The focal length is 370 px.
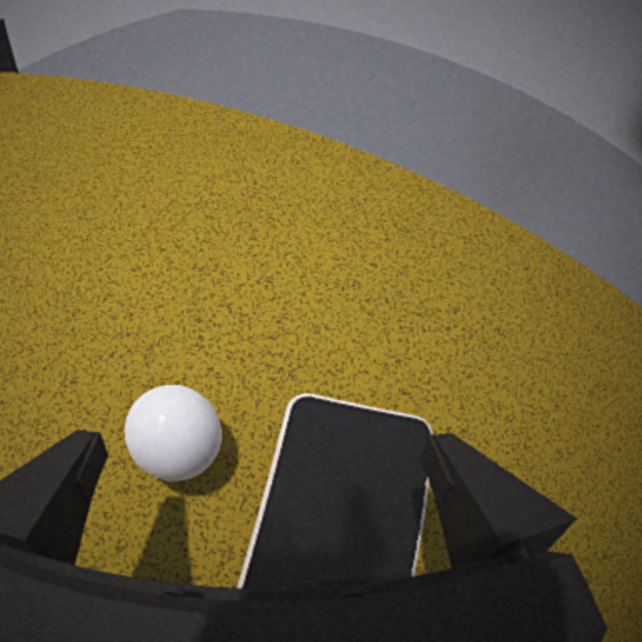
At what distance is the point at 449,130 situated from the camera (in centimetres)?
211.2

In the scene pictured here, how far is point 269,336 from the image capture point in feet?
0.679

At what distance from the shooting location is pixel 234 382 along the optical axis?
188 mm

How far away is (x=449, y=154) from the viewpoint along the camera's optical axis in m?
1.919

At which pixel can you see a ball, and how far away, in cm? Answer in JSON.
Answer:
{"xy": [172, 432], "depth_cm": 12.9}

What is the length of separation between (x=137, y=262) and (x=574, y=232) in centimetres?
220.7

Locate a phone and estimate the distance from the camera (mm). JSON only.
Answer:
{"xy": [339, 497], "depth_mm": 157}

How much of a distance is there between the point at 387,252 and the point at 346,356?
9.0 centimetres

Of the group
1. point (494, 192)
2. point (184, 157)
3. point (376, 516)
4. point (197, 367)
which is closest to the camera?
point (376, 516)

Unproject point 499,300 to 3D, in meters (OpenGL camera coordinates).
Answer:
(0.129, 0.013, -0.248)

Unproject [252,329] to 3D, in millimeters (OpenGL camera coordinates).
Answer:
(-38, -5, -208)

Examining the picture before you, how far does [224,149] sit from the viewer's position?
1.001ft

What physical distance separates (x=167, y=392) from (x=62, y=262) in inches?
6.08

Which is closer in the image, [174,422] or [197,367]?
[174,422]

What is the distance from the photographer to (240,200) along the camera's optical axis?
0.875 feet

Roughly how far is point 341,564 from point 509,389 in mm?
142

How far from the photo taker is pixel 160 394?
13.9 centimetres

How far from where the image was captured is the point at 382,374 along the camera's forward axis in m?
0.204

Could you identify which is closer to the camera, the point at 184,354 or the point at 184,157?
the point at 184,354
